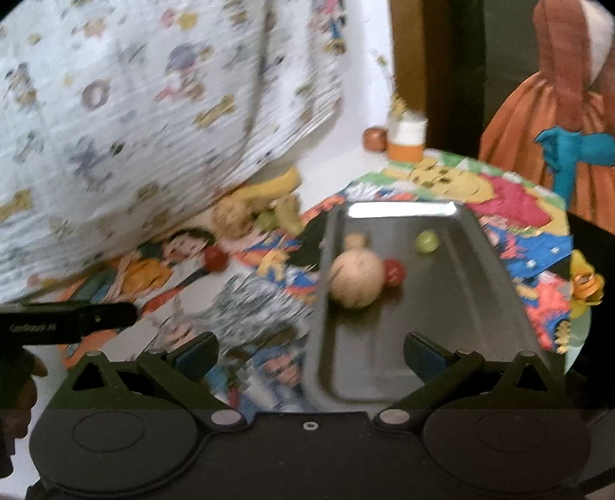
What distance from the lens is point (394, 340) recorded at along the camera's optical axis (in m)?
0.234

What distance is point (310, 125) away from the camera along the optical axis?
1.591 ft

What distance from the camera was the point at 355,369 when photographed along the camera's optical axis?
8.51 inches

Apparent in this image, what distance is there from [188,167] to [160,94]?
0.114 meters

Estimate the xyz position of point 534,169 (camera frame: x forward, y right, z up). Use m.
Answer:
(0.573, 0.612, 0.260)

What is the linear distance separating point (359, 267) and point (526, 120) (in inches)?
27.67

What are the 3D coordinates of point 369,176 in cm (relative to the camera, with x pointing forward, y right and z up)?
(50.7, 11.1, 16.3)

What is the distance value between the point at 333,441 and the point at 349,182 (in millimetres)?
485

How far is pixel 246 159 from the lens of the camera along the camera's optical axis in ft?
1.419

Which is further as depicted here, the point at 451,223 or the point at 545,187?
the point at 545,187

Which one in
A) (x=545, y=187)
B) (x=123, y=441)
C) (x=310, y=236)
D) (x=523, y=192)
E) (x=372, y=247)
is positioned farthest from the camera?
(x=545, y=187)

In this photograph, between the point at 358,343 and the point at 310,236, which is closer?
the point at 358,343

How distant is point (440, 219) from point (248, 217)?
0.261m

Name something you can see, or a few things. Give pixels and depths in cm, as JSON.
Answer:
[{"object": "tray", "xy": [500, 292], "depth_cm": 24.8}]

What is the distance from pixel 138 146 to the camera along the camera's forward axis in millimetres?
292

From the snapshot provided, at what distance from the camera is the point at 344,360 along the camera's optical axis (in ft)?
0.736

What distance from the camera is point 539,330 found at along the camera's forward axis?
0.688 feet

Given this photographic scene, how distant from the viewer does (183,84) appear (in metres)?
0.293
